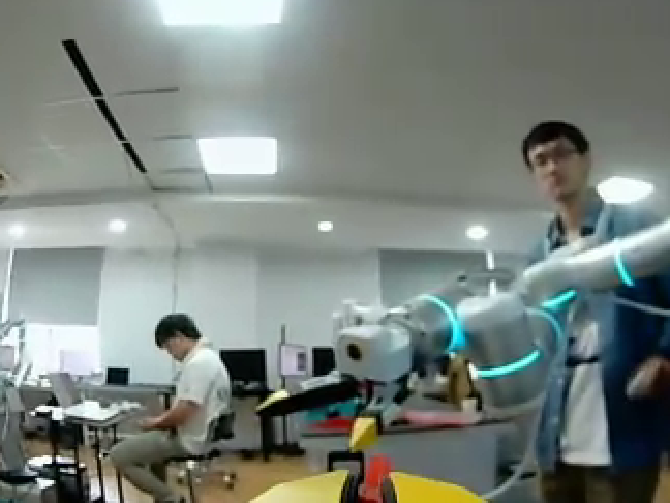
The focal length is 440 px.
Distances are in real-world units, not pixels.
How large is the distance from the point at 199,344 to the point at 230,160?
158.9 cm

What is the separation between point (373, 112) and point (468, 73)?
0.713 metres

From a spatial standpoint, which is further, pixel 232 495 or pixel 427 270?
pixel 427 270

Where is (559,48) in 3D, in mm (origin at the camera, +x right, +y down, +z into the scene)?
(1215, -1167, 2032)

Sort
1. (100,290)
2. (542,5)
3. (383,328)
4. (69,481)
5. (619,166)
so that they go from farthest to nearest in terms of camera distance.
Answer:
(100,290) → (619,166) → (69,481) → (542,5) → (383,328)

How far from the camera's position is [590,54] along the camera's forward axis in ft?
6.631

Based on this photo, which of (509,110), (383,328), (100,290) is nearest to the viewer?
(383,328)

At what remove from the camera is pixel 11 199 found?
3553mm

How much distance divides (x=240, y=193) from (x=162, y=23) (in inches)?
87.01

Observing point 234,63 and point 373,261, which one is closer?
point 234,63

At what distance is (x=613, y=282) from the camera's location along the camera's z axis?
771 mm

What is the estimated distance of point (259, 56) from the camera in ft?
7.306

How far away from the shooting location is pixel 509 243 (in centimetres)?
551.2

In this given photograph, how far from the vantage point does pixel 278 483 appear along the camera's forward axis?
346.5cm

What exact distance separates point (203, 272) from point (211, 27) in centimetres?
385.0

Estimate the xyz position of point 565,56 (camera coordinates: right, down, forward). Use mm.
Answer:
(1280, -1147, 2082)

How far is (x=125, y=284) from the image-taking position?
526.5 cm

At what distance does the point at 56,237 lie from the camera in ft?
15.649

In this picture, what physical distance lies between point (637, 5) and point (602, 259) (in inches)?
68.63

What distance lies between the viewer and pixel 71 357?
16.130 feet

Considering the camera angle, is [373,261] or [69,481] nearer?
[69,481]

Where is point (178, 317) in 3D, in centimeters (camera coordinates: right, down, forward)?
(-88.8, 36.0, 235.4)

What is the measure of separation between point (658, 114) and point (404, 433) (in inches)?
112.61
